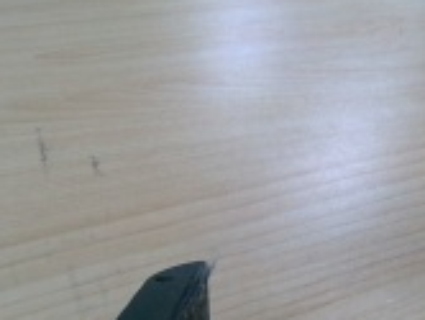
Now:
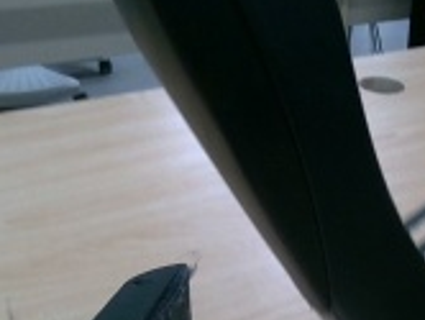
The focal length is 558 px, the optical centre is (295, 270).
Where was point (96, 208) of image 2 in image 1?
[139, 51]
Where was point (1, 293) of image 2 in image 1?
[31, 122]
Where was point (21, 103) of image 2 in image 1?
hidden
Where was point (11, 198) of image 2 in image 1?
[44, 34]
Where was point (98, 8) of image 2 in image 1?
out of view
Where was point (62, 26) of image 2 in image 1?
out of view
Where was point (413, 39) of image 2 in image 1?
out of view
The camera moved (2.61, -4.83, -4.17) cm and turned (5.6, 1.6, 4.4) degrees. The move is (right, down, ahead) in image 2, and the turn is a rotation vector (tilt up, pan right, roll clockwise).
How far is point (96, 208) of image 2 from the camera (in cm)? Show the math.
Match in image 1: (139, 51)
Lens distortion: small
Corrected for the turn = (139, 51) rotated by (-5.6, -1.6, -4.4) degrees = (113, 123)
Parallax in y = 123 - 208 = -85 px
Pixels from centre = 123 - 270 = -147 px
Depth = (focal length * move down - pixels from centre * move ahead) / parallax = (558 * (-4.83) - (-147) * (-4.17)) / (-85) = (-2695.14 - 612.99) / (-85) = -3308.13 / (-85) = 38.9 cm
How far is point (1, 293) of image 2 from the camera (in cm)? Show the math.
Match in image 1: (31, 122)
Lens distortion: small
Corrected for the turn = (31, 122) rotated by (-5.6, -1.6, -4.4) degrees = (8, 198)
Parallax in y = 198 - 293 = -95 px
Pixels from centre = 198 - 270 = -72 px
Depth = (focal length * move down - pixels from centre * move ahead) / parallax = (558 * (-4.83) - (-72) * (-4.17)) / (-95) = (-2695.14 - 300.24) / (-95) = -2995.38 / (-95) = 31.5 cm
